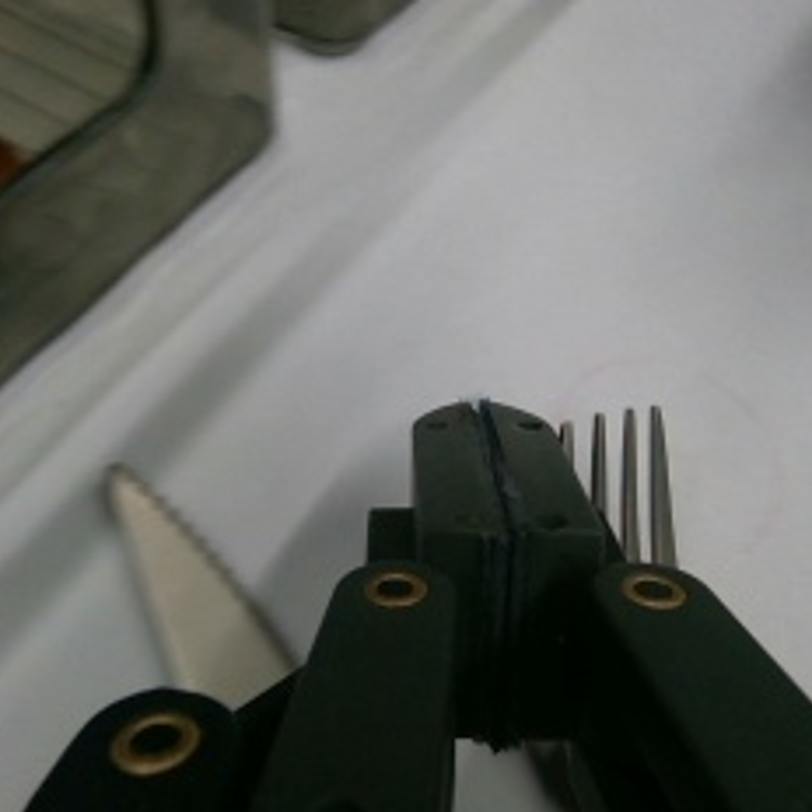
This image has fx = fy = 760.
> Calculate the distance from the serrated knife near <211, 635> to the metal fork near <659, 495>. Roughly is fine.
7 cm
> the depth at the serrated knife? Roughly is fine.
10 cm
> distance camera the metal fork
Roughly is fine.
12 cm
